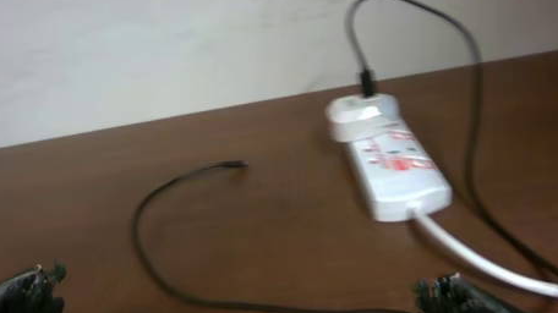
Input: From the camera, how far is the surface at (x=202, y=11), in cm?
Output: roughly 56.2cm
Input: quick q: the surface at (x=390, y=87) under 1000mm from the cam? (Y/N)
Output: Y
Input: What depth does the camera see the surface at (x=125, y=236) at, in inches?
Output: roughly 15.7in
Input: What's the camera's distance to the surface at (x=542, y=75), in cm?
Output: roughly 55.1cm
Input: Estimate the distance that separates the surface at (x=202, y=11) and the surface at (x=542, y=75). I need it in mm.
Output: roughly 470mm
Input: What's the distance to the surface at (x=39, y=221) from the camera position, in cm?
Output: roughly 44.9cm
